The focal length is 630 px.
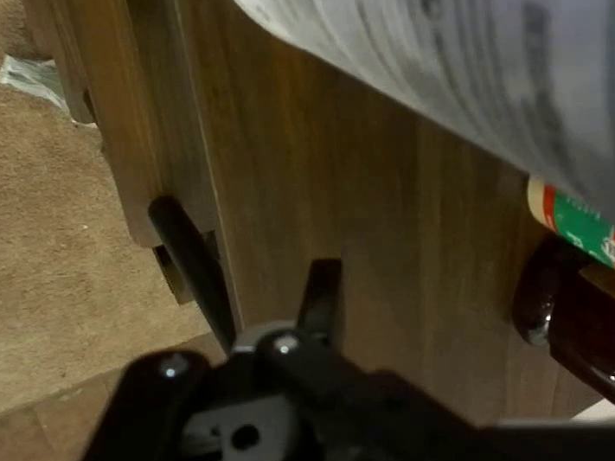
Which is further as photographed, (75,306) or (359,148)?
(75,306)

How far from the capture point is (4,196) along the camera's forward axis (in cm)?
133.0

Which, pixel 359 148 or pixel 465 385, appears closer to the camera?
pixel 359 148

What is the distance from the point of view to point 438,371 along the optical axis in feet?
0.98

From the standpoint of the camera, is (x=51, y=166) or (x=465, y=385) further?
(x=51, y=166)

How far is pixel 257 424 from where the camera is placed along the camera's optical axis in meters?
0.12

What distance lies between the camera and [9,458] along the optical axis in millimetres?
1616

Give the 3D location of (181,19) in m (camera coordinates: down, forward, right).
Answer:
(-0.058, 0.180, -0.034)

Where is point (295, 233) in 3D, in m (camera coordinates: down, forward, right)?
(0.001, 0.229, -0.004)

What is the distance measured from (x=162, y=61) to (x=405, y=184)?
1.179 feet

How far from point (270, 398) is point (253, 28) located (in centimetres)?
11.7

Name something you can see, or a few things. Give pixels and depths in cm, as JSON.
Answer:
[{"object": "bottle", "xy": [595, 329], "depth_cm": 25.7}]

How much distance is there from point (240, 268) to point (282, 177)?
35 millimetres

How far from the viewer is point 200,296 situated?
0.48 meters

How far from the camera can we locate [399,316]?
0.27m

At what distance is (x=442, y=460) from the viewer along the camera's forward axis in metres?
0.08

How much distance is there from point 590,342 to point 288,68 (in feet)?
0.56

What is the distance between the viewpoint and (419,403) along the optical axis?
9.2 centimetres
